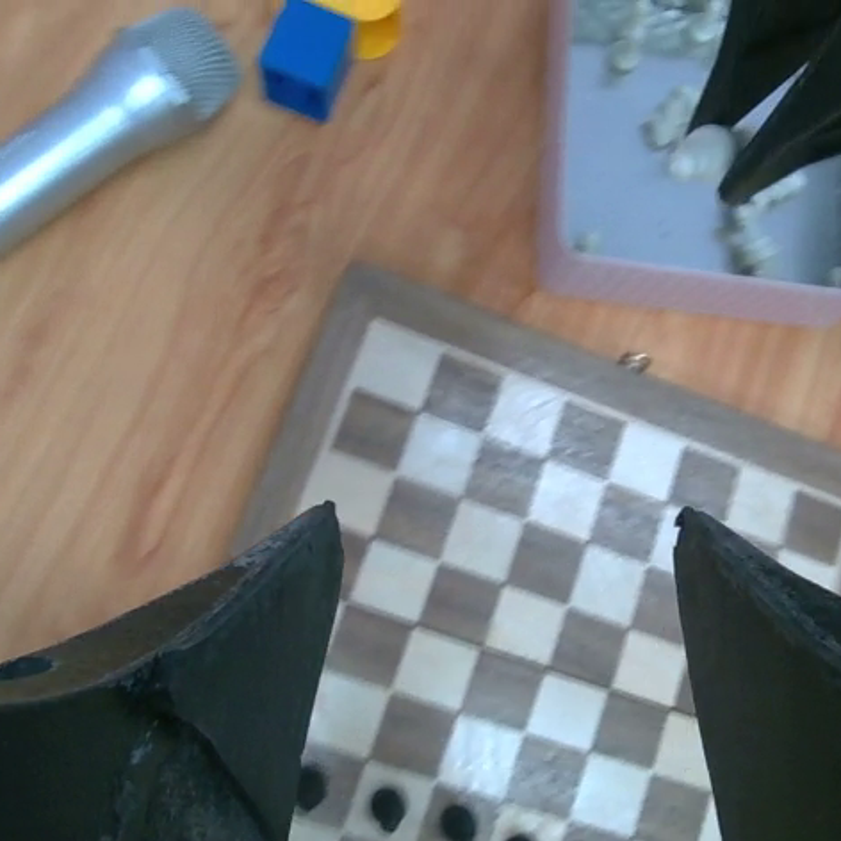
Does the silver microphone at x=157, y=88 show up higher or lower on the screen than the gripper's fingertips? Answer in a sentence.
In the photo, the silver microphone at x=157, y=88 appears higher than the gripper's fingertips.
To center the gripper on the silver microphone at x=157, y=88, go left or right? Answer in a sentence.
To bring the tool in line with the silver microphone at x=157, y=88, nudge it left.
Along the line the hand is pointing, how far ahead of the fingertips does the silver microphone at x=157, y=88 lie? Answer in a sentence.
Measured along the approach axis, the fingertips are short of the silver microphone at x=157, y=88 by 9.3 inches.
